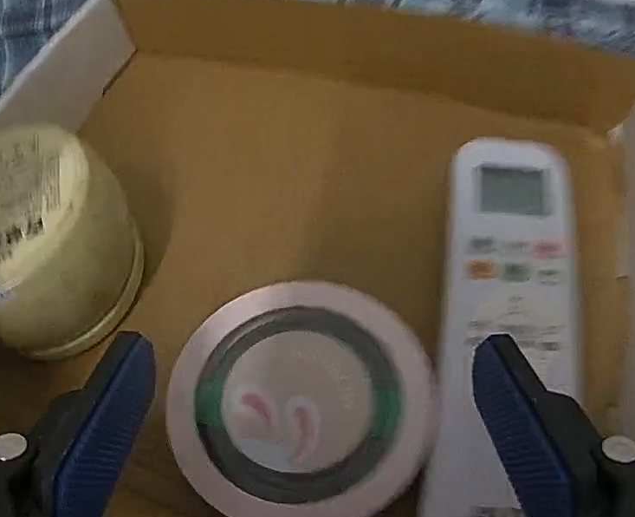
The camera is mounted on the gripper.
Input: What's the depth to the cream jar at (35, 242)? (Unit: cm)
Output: 13.2 centimetres
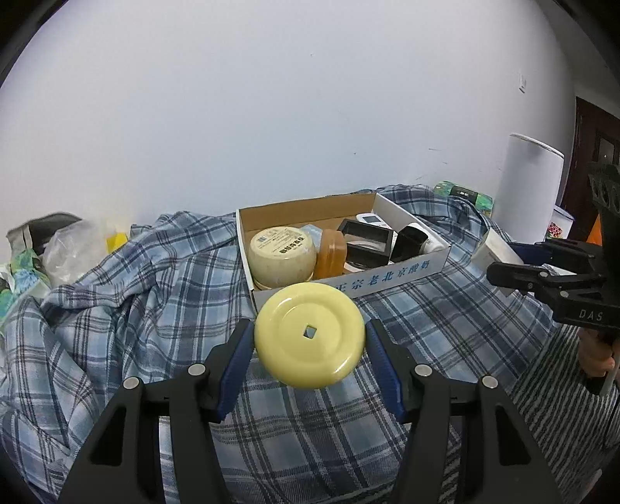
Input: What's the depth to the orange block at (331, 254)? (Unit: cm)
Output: 22.2 centimetres
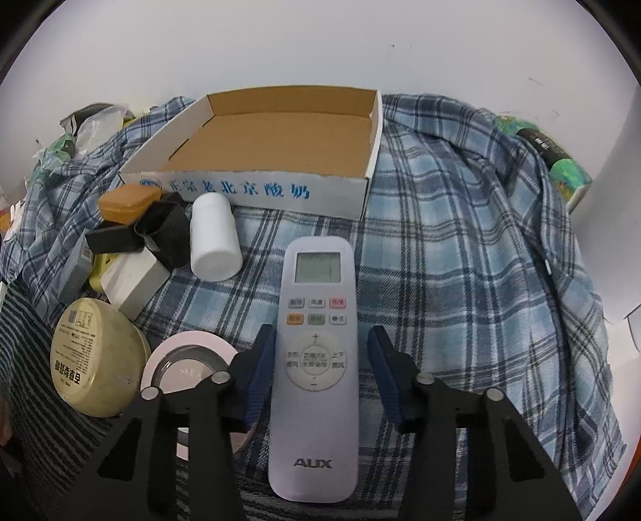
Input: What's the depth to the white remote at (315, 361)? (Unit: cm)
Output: 10.6 centimetres
